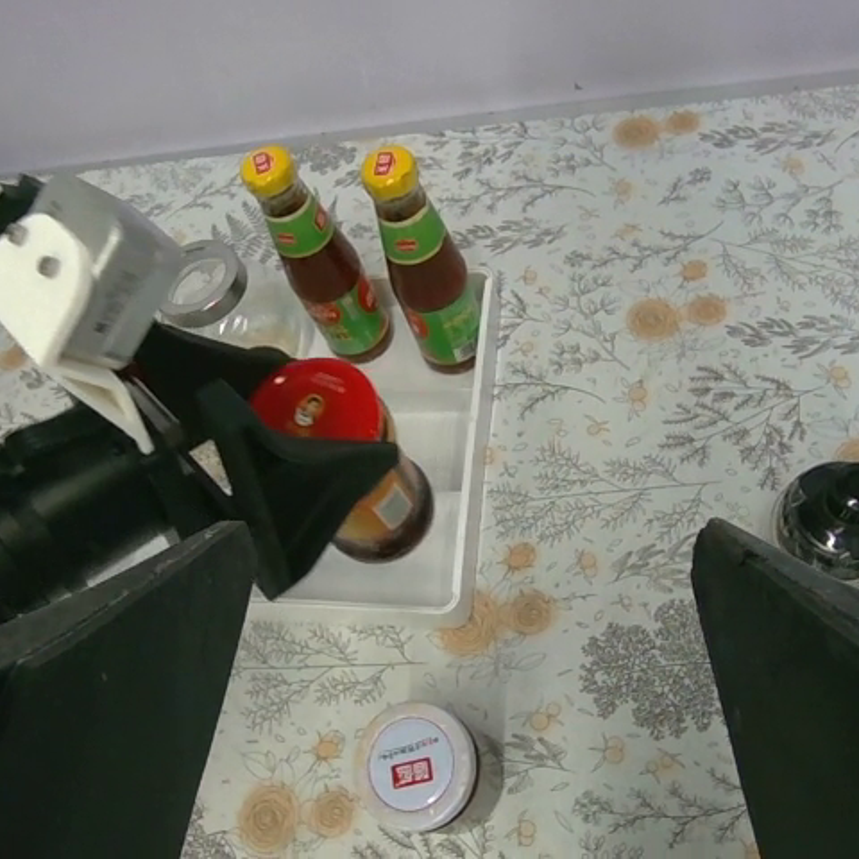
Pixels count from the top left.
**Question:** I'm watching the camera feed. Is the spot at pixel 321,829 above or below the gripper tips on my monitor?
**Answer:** Below.

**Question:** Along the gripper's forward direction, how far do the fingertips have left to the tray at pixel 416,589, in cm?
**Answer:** 17.6 cm.

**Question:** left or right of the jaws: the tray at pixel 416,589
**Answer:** Left.

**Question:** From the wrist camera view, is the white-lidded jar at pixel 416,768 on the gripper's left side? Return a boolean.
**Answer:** True

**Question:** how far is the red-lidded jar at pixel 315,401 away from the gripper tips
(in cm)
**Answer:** 21.3 cm.

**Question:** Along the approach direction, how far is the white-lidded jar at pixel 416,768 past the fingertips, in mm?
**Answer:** 38 mm.

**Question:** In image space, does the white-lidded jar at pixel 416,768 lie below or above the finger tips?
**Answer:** Below.

